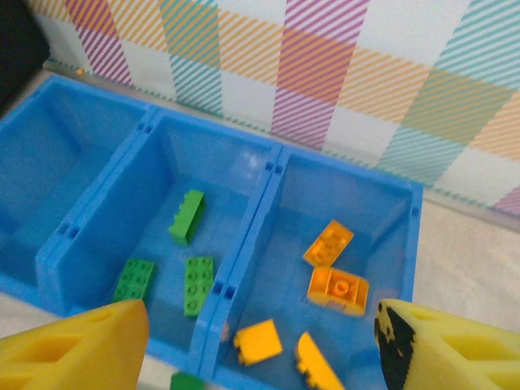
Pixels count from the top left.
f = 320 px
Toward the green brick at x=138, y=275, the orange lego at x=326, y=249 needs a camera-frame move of 8.5 inches to the left, 1.0 inches down and 0.9 inches back.
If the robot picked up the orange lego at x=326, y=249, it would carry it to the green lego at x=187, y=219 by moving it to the left in the frame.
